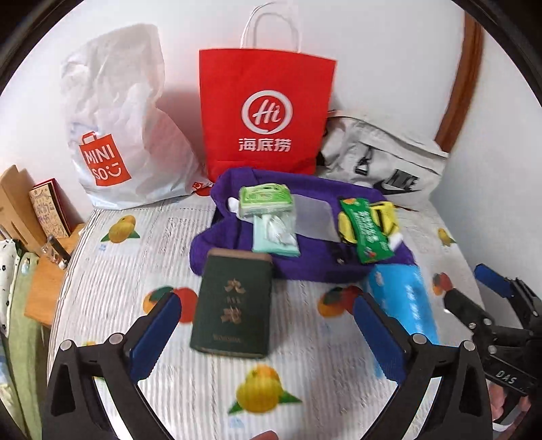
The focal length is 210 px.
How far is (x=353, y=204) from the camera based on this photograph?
0.334 m

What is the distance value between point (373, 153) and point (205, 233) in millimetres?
353

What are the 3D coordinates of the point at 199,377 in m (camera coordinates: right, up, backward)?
(-0.081, -0.170, -0.197)

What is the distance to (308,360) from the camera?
0.224 meters

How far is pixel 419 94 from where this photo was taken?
372 millimetres

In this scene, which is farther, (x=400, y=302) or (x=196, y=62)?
(x=196, y=62)

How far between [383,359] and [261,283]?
163mm

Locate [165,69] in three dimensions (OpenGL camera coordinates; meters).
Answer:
(-0.211, 0.343, -0.289)

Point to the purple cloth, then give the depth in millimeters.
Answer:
(297, 263), 272 millimeters

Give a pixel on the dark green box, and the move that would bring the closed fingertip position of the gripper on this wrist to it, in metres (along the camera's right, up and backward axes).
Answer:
[232,305], offset (-0.035, -0.036, -0.071)

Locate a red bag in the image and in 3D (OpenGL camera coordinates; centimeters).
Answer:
(266, 111), at (-0.2, 21.0, -31.0)

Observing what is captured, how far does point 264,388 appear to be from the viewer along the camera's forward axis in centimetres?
19.7

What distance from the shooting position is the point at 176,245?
1.024 feet

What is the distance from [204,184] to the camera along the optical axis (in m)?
0.404

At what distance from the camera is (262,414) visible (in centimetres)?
17.4

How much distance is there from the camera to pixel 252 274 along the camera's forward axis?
0.226 metres

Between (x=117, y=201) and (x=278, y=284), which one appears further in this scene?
(x=117, y=201)

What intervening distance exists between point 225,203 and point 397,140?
37.4 centimetres

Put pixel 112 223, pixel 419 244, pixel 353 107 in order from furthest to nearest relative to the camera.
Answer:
pixel 353 107
pixel 419 244
pixel 112 223

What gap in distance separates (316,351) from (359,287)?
0.409 ft
